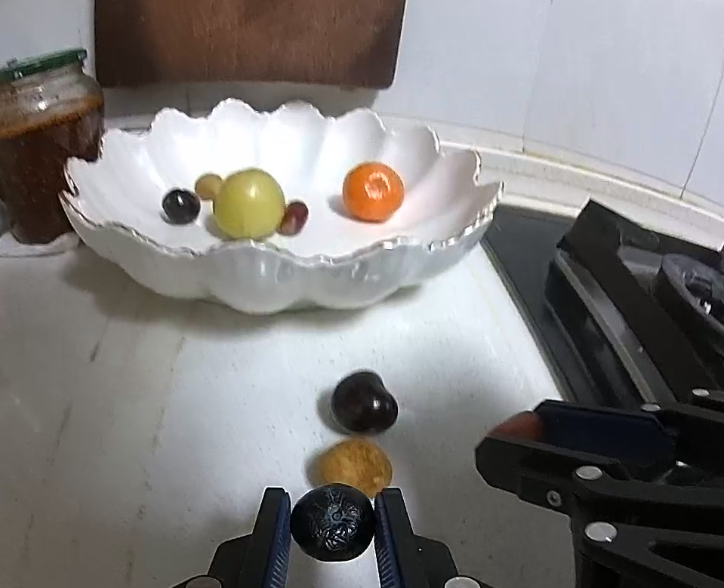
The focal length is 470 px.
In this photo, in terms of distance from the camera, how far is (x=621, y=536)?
77mm

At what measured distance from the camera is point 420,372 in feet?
0.78

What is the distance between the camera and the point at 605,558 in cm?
7.3

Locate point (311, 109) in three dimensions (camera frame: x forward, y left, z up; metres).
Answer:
(0.409, 0.044, 0.174)

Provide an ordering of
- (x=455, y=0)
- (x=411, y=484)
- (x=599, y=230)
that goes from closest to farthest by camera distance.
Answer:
(x=411, y=484)
(x=599, y=230)
(x=455, y=0)

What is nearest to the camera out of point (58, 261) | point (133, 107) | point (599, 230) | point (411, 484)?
point (411, 484)

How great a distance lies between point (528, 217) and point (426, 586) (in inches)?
15.71

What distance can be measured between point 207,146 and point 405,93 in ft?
0.64

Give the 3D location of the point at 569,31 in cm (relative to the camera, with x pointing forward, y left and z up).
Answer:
(38.8, -21.2, 27.9)

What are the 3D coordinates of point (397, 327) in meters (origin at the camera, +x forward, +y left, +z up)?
(0.266, -0.020, -0.019)

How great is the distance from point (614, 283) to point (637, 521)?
225 millimetres

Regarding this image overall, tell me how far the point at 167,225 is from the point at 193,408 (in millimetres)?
168

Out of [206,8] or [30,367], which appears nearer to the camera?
[30,367]

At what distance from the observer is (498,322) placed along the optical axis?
28.4 cm

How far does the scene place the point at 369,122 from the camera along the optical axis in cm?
40.3

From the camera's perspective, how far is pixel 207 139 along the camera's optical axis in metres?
0.38

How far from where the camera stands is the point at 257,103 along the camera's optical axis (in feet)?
1.37

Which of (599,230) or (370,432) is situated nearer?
(370,432)

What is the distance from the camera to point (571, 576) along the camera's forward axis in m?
0.15

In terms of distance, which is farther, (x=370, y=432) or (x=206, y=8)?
(x=206, y=8)

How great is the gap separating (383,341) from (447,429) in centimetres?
6.5

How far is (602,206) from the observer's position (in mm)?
316

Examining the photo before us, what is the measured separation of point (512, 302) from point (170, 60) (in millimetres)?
345
